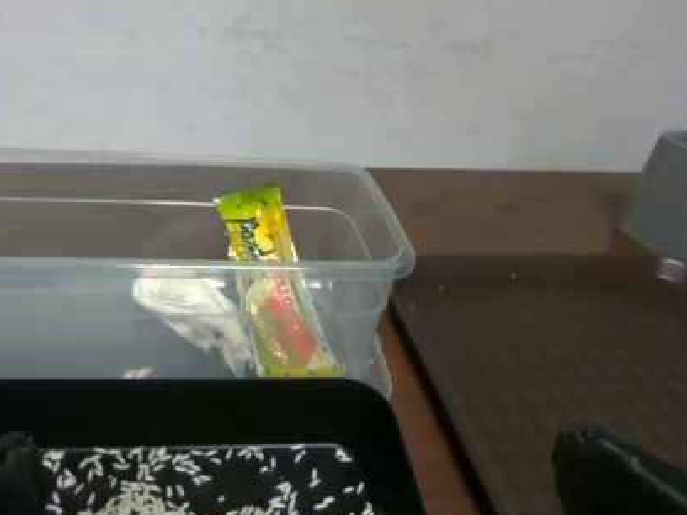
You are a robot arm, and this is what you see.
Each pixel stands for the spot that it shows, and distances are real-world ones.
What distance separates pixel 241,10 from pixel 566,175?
0.437 m
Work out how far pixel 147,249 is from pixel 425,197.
0.317 m
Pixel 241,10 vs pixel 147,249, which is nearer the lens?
pixel 147,249
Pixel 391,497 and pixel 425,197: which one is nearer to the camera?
pixel 391,497
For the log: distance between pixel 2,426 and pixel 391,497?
0.191 m
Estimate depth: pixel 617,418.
0.346 m
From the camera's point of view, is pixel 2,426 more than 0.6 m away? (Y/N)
N
